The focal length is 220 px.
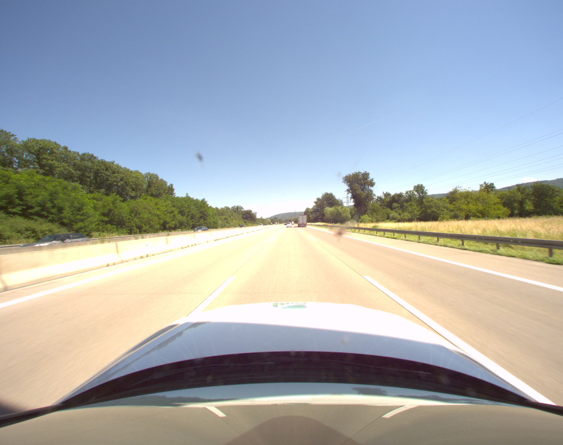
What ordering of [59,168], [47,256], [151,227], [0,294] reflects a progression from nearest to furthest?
[0,294]
[47,256]
[151,227]
[59,168]

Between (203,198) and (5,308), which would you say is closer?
(5,308)

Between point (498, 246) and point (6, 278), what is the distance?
19303 millimetres

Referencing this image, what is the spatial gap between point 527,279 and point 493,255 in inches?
176

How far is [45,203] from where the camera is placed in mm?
30320

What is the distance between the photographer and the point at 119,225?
42.2m

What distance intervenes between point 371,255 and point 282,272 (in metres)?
4.96

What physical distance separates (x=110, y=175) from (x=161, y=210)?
44145 mm

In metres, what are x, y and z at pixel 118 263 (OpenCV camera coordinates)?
(-6.38, 1.60, 8.64)

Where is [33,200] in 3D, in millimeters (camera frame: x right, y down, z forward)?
(-33350, -2936, 29843)

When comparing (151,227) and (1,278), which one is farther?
(151,227)

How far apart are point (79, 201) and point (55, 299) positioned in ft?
119

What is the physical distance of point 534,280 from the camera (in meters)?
5.11

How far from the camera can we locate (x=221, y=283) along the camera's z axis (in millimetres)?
5469

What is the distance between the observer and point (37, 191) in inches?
1221

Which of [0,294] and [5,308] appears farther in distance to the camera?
[0,294]

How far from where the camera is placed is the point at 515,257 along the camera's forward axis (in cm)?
816

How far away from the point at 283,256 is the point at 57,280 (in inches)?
286

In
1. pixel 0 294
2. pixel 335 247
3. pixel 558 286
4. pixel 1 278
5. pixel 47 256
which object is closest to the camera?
pixel 558 286

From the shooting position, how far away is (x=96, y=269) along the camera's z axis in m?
7.73

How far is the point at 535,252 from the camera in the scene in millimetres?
9228

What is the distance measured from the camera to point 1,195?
2753 cm

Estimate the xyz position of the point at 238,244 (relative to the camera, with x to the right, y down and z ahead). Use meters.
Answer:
(-3.09, 1.54, 15.77)
